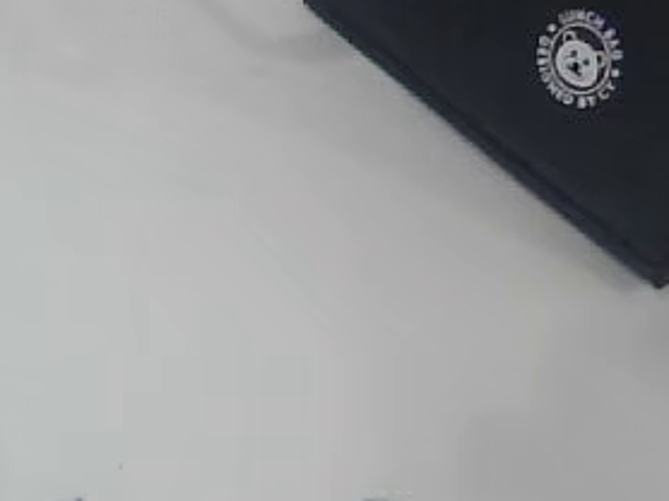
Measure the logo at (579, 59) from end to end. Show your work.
True size ≈ 3.4 cm
Edges: (579, 10), (579, 107)
Size in pixels = 107 − 10 = 97 px
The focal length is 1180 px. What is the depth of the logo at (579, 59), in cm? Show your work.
Depth = focal length × true size ÷ size in pixels = 1180 × 3.4 ÷ 97 = 41.4 cm
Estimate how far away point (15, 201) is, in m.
0.47
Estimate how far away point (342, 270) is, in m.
0.44
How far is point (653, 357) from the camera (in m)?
0.42
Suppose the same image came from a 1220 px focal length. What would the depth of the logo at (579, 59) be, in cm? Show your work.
Depth = focal length × true size ÷ size in pixels = 1220 × 3.4 ÷ 97 = 42.8 cm
